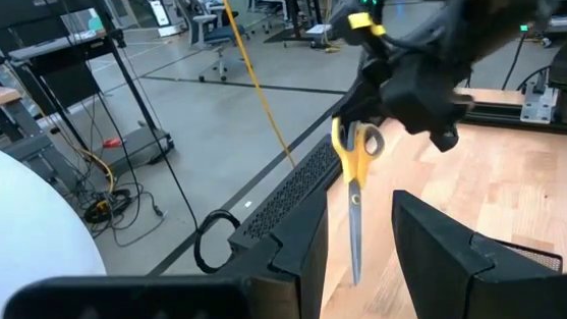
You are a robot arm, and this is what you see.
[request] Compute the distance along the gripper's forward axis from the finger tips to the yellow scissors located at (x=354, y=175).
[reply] Looks like 21.6cm.
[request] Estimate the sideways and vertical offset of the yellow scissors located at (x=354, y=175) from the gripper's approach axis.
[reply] Move the gripper 1.9cm to the right and 9.3cm down.
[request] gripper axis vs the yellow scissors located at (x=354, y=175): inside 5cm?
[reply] No
